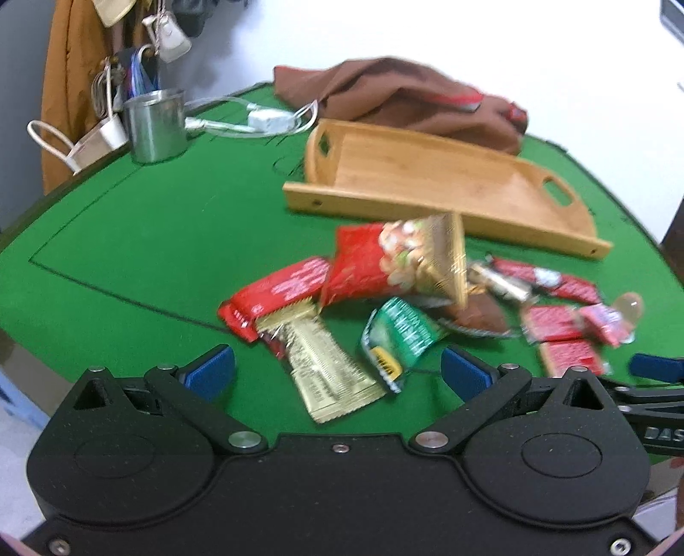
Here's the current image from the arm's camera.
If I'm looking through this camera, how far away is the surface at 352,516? 40 mm
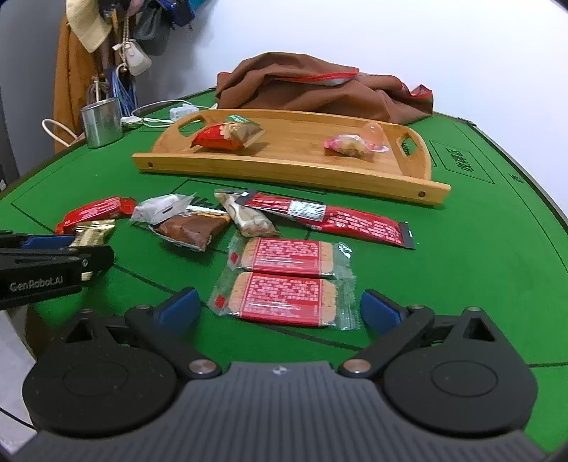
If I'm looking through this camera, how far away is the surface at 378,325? 113 mm
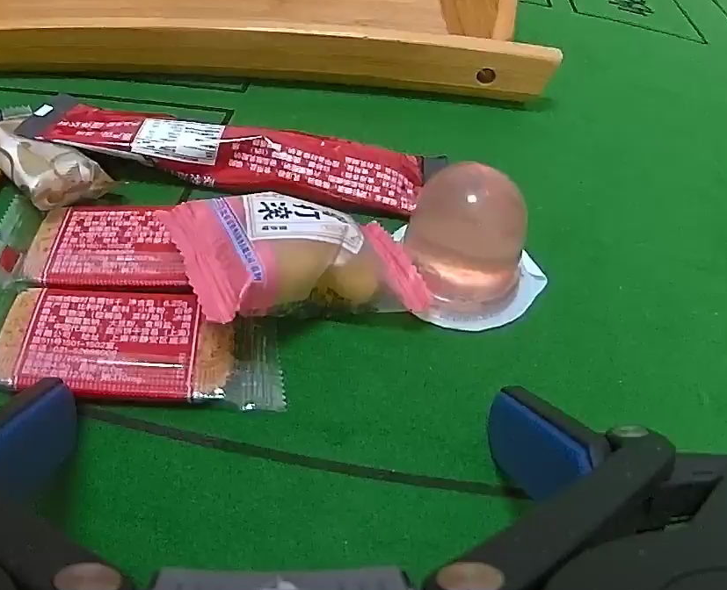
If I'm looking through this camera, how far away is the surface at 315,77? 266 mm
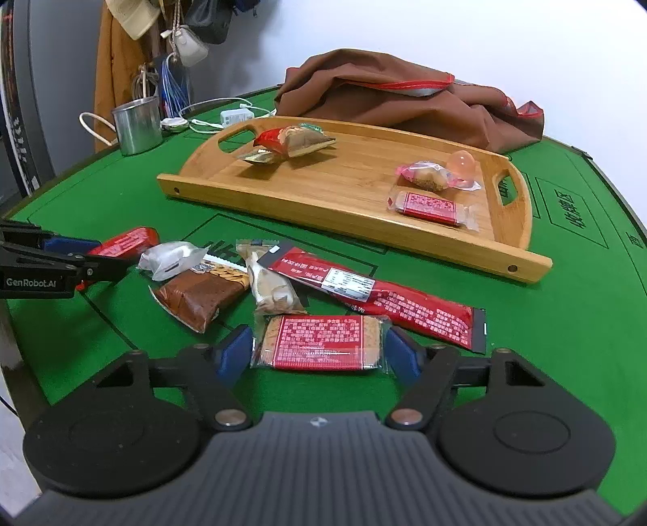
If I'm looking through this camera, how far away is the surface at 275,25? 811 mm
